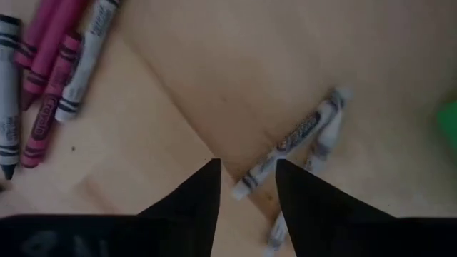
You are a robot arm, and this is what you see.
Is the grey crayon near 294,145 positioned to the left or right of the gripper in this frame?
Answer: The side of the gripper that the grey crayon near 294,145 is on is the right.
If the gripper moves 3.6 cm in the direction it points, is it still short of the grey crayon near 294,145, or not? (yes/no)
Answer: no
